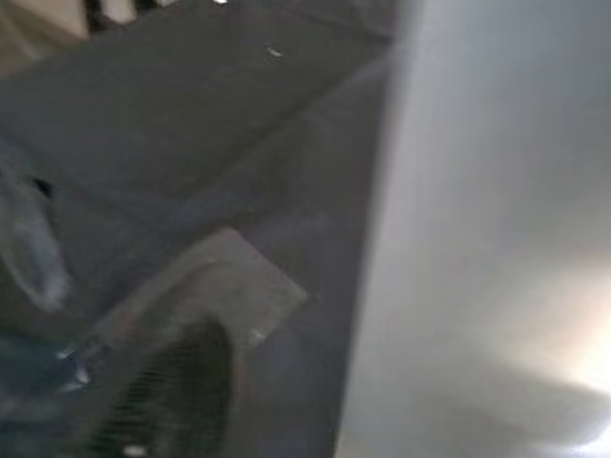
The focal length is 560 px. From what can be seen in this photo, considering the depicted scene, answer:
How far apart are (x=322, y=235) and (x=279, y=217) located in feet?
0.092

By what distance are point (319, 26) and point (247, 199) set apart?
196 mm

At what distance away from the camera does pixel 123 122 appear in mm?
384

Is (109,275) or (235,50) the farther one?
(235,50)

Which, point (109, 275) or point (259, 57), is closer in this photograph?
point (109, 275)

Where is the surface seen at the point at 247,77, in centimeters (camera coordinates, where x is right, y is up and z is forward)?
(-4.2, 11.2, 41.5)

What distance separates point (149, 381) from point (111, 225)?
272mm

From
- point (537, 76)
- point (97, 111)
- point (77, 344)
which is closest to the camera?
point (537, 76)

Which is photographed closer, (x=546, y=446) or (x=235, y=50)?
(x=546, y=446)

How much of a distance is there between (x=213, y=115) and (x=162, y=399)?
1.097ft

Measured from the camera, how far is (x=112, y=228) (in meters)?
0.328

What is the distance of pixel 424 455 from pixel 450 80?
0.154ft

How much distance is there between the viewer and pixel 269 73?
41.9 cm

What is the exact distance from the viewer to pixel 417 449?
0.233 feet

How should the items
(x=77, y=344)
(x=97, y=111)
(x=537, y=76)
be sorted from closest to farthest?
(x=537, y=76)
(x=77, y=344)
(x=97, y=111)

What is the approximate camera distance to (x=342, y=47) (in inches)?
17.34

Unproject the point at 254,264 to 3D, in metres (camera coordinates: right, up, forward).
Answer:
(-0.028, -0.019, 0.313)

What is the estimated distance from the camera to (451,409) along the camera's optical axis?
2.56 inches

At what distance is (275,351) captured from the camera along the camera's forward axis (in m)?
0.282

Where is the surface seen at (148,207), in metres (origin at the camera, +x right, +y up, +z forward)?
(-0.092, 0.013, 0.338)

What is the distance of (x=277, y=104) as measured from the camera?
0.397 metres

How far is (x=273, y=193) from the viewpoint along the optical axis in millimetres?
344

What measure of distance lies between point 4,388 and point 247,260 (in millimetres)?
128
